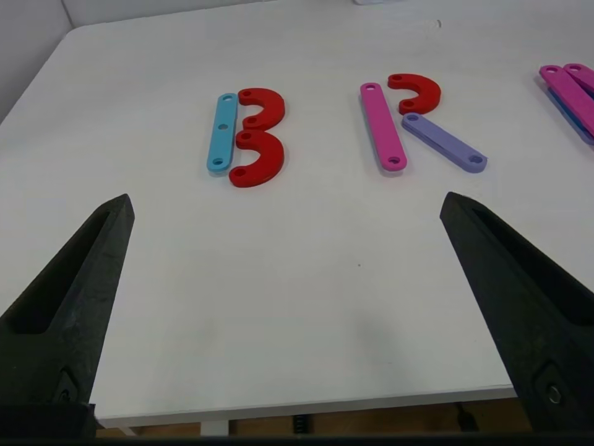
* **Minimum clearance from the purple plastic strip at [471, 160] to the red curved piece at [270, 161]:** 10 cm
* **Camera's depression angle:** 49°
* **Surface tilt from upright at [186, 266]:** 90°
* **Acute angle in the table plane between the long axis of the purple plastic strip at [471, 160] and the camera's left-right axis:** 58°
